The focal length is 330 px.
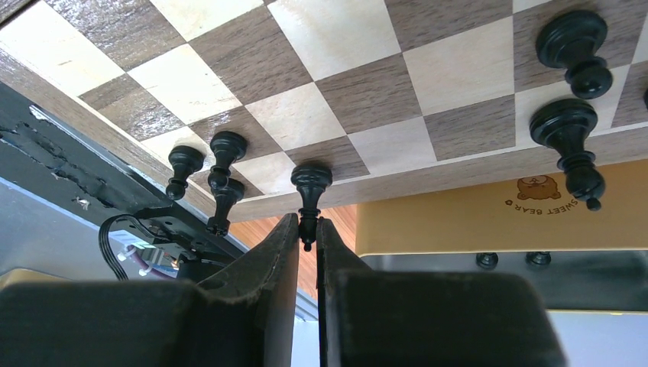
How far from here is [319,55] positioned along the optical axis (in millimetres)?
105

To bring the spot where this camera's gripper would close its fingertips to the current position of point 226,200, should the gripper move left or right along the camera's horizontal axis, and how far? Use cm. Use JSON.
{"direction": "left", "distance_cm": 4.3}

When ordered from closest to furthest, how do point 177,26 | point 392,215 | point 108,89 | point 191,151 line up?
point 177,26, point 108,89, point 191,151, point 392,215

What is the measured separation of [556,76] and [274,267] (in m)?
0.10

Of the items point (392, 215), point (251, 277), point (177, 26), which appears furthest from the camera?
point (392, 215)

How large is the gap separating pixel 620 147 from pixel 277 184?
148 mm

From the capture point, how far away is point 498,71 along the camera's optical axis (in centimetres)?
10.4

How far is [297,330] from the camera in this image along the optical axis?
0.59 metres

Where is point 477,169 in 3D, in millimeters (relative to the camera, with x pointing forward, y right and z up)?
(147, 70, 6)

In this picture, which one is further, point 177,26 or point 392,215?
point 392,215

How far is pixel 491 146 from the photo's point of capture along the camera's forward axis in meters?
0.13

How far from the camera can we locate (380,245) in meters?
0.17

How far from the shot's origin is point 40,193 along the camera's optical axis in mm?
256

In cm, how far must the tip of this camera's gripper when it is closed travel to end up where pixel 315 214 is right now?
0.8

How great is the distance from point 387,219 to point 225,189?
8.6 cm

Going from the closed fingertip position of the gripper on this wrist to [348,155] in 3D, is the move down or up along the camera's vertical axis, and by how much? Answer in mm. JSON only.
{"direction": "up", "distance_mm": 30}

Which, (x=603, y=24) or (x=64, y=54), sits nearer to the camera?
(x=603, y=24)

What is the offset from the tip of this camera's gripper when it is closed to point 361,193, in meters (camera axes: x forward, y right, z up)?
(0.023, 0.027, 0.012)

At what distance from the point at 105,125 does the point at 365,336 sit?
0.513 ft

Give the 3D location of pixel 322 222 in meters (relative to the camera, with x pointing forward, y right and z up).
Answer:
(0.131, 0.001, -0.016)

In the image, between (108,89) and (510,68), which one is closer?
(510,68)

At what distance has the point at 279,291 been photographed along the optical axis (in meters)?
0.08

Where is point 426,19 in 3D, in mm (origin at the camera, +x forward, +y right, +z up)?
(92, 30, 46)

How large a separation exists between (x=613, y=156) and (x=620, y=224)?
0.04 meters

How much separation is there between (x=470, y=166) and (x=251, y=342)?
122 mm

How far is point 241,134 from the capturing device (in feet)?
0.46

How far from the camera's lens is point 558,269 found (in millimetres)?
243
